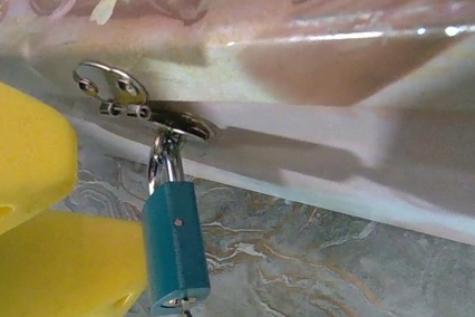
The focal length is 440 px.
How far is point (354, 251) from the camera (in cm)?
12.4
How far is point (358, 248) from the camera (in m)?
0.12
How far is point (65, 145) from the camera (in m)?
0.07
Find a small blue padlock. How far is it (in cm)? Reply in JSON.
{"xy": [177, 267], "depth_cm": 9.0}
